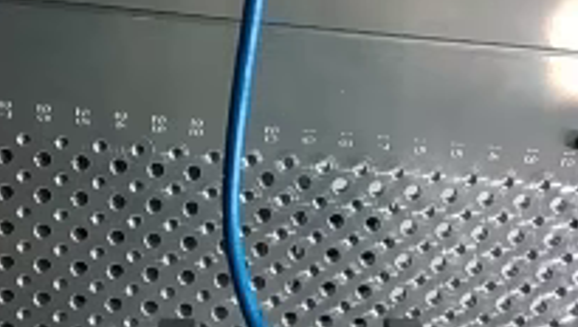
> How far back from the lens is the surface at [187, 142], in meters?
0.461 m
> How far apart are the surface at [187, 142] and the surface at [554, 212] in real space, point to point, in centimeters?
20.7 cm
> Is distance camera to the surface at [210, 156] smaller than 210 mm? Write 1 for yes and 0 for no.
0
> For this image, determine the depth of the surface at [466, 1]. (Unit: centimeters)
44.8 cm
